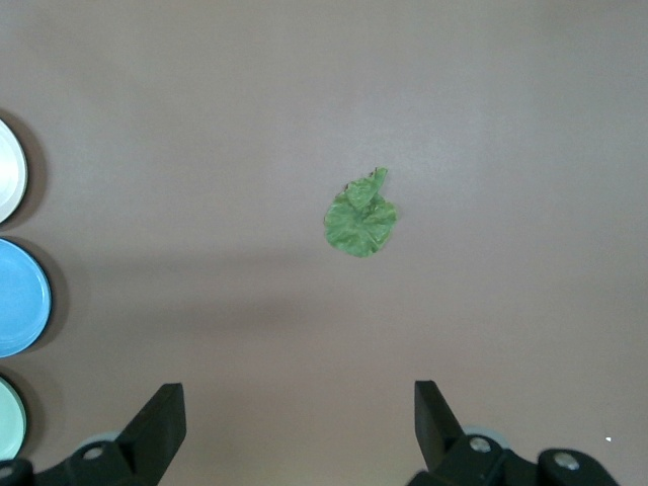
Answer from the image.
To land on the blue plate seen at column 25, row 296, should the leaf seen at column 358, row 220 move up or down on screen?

Down

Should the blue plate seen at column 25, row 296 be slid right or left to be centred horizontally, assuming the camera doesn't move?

Right

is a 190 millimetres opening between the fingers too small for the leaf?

No

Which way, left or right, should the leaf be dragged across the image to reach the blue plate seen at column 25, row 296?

Left

